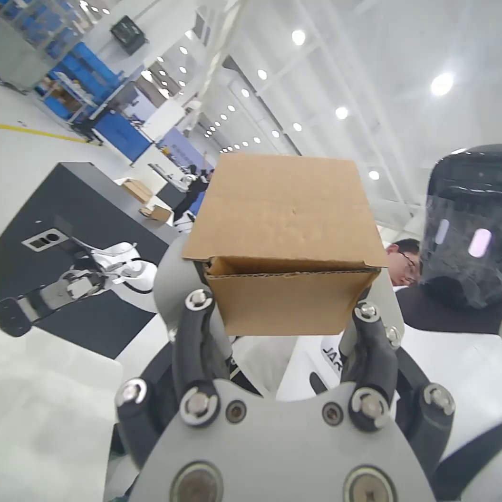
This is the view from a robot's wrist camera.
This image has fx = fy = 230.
**From this photo, how wide is the carton? Measure in cm. Leave out the unit.**
8.4

